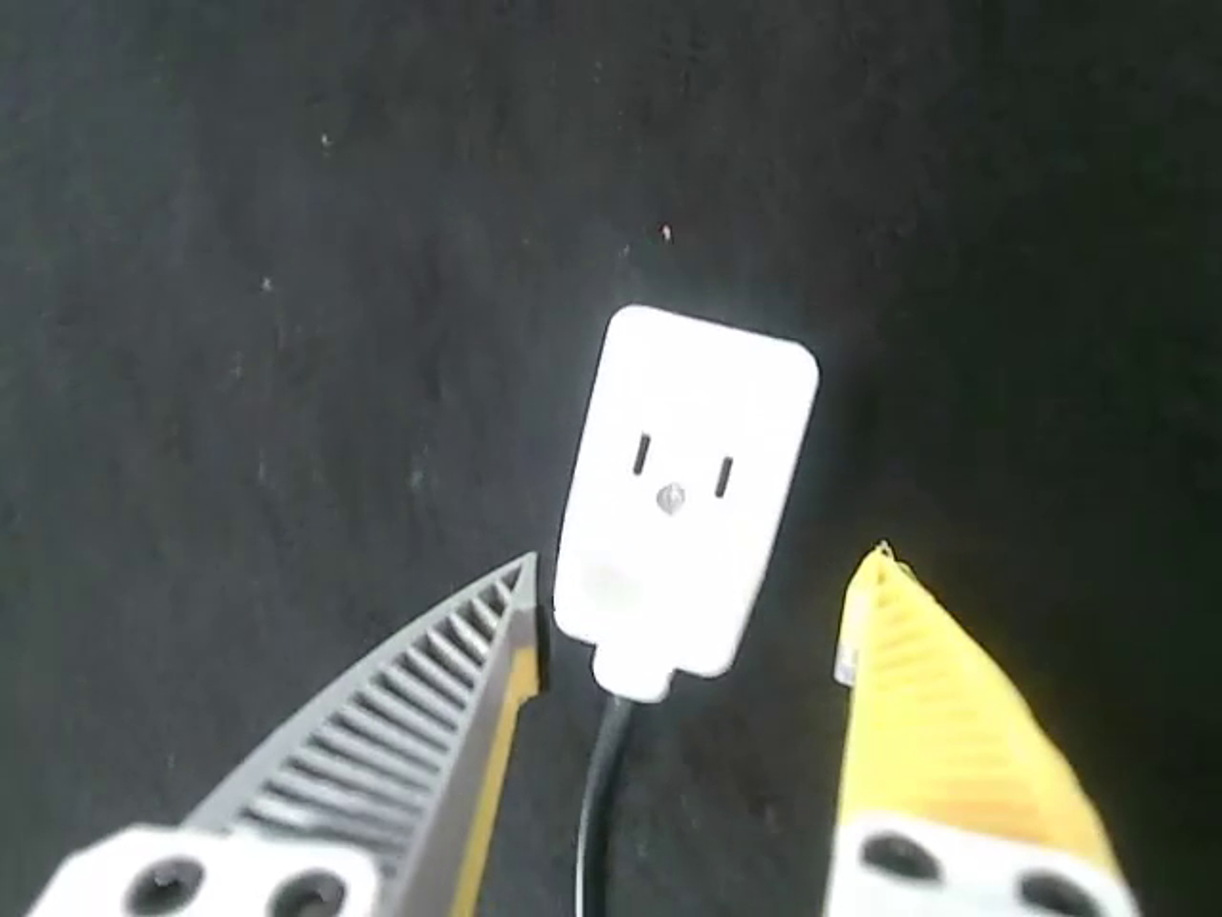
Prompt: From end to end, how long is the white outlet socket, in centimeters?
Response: 5.9 cm

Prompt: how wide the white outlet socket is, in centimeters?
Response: 3.1 cm

